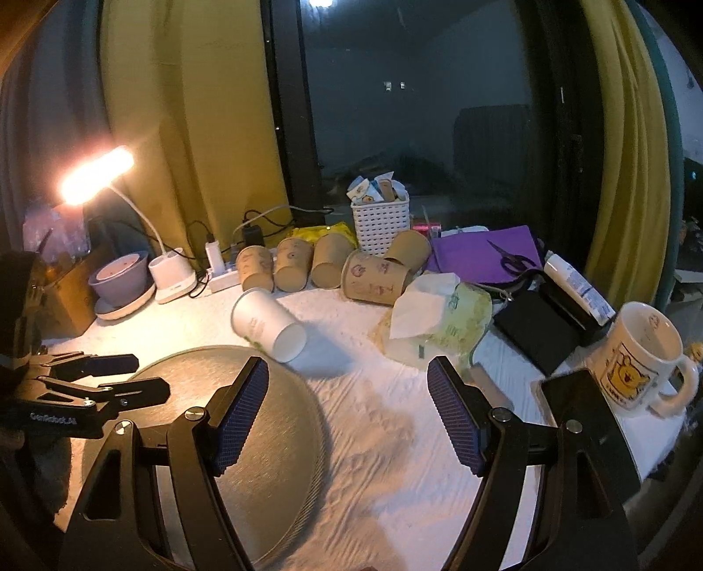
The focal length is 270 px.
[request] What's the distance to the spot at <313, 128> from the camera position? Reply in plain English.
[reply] About 50.2 cm from the camera.
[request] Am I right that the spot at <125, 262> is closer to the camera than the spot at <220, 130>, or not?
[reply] no
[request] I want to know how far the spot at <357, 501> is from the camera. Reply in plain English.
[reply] About 15.9 cm from the camera.
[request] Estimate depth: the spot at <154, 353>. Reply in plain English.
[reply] 33.4 cm from the camera.
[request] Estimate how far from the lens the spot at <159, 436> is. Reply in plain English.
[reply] Roughly 6.0 cm.
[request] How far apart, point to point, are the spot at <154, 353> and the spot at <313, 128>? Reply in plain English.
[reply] About 52.1 cm.
